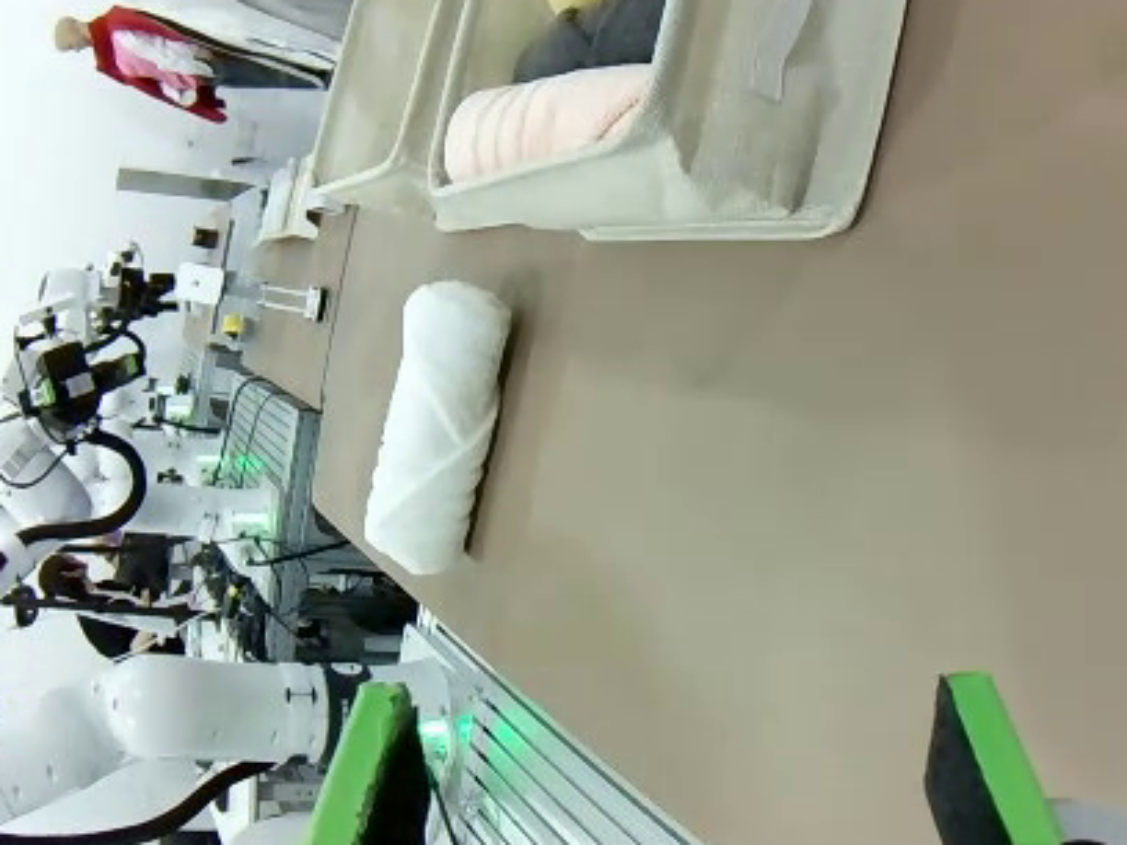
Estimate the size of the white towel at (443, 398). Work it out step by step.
True span: about 22.0 cm
Opposite edges: (410, 571), (466, 284)
Span in pixels = sqrt((466 - 410)^2 + (571 - 284)^2) = 292 px
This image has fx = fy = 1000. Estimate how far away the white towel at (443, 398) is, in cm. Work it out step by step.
Depth = focal length * true span / span in pixels = 1000 * 22.0 / 292 = 75.3 cm
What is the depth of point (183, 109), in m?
4.453
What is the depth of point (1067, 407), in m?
0.352
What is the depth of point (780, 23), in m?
0.413
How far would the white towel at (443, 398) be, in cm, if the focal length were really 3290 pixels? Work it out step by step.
Depth = focal length * true span / span in pixels = 3290 * 22.0 / 292 = 247.9 cm
